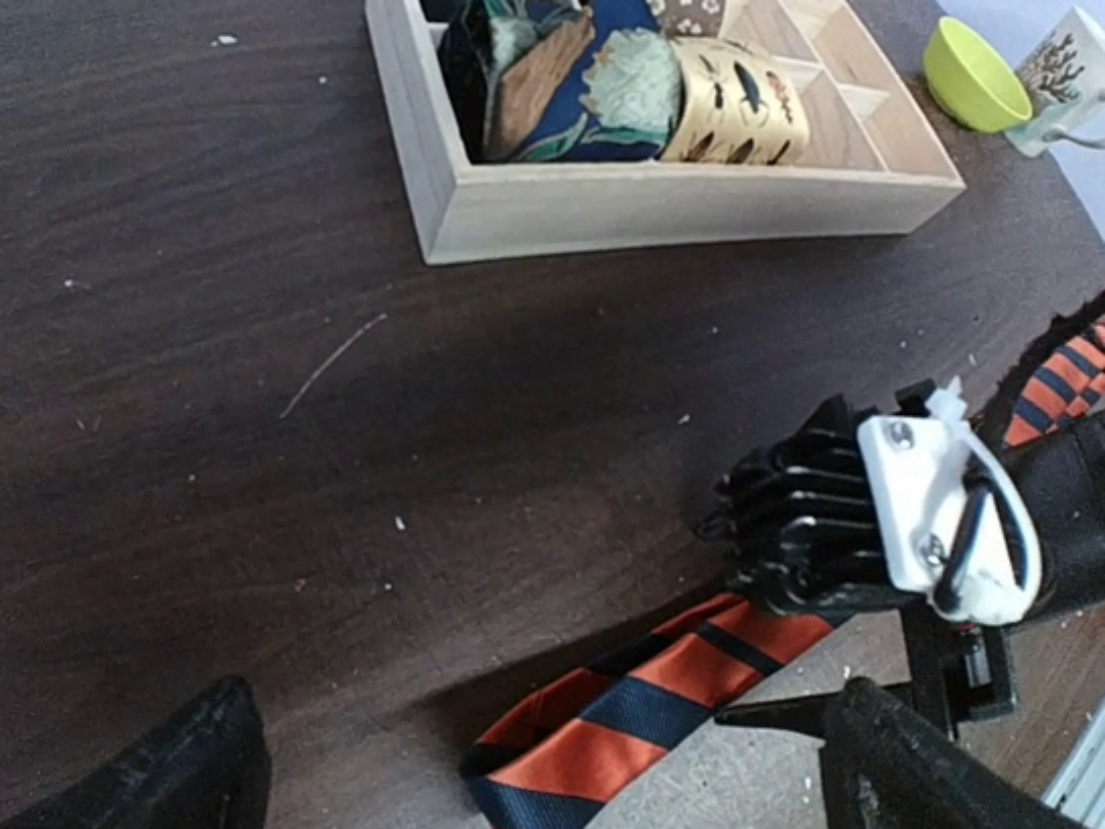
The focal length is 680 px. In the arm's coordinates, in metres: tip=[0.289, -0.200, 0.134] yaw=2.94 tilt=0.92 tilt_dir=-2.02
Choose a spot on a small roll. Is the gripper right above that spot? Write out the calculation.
Small roll: pixel (745, 114)
Going straight down, the gripper lands at: (423, 701)
Error right in the image ≈ 0.094 m
Error up in the image ≈ 0.207 m
Image right, in the arm's axes = (cos(yaw), sin(yaw)) = (cos(2.94), sin(2.94)) = (-0.980, 0.200)
Image up, in the arm's axes = (-sin(yaw), cos(yaw)) = (-0.200, -0.980)
Move = error right × image right + error up × image up = 0.094 × (-0.980, 0.200) + 0.207 × (-0.200, -0.980) = (-0.134, -0.184) m
New position = tip + move = (0.289, -0.200) + (-0.134, -0.184) = (0.155, -0.384) m
Distance to move = √((-0.134)² + (-0.184)²) = 0.228 m
Lined up (within 0.02 m)? 0.228 ≥ 0.02, so no
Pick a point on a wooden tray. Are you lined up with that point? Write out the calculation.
Wooden tray: pixel (874, 171)
Going straight down, the gripper lands at: (423, 701)
Error right in the image ≈ 0.201 m
Error up in the image ≈ 0.241 m
Image right, in the arm's axes = (cos(yaw), sin(yaw)) = (cos(2.94), sin(2.94)) = (-0.980, 0.200)
Image up, in the arm's axes = (-sin(yaw), cos(yaw)) = (-0.200, -0.980)
Move = error right × image right + error up × image up = 0.201 × (-0.980, 0.200) + 0.241 × (-0.200, -0.980) = (-0.245, -0.196) m
New position = tip + move = (0.289, -0.200) + (-0.245, -0.196) = (0.044, -0.396) m
Distance to move = √((-0.245)² + (-0.196)²) = 0.314 m
Lined up (within 0.02 m)? 0.314 ≥ 0.02, so no
